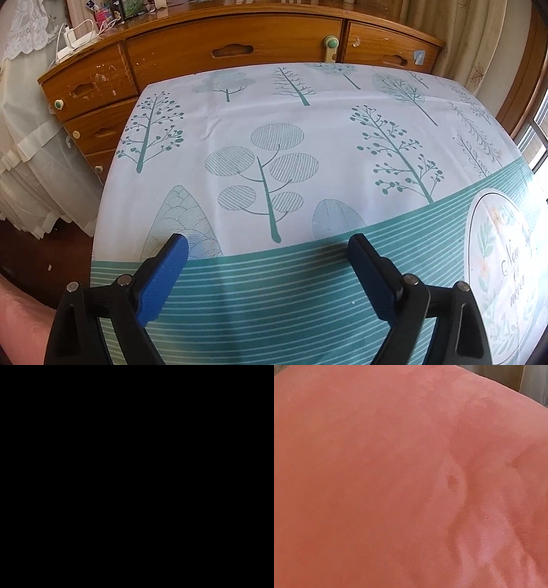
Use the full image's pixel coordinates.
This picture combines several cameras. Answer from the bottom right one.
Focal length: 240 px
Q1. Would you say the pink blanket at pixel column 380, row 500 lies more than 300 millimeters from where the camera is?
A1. yes

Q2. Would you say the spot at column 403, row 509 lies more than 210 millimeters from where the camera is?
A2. yes

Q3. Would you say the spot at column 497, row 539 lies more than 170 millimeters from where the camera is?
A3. yes

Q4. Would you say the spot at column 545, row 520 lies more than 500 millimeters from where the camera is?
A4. no

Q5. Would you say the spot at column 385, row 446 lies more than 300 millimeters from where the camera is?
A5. yes

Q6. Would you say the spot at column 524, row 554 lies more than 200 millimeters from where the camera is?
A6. yes

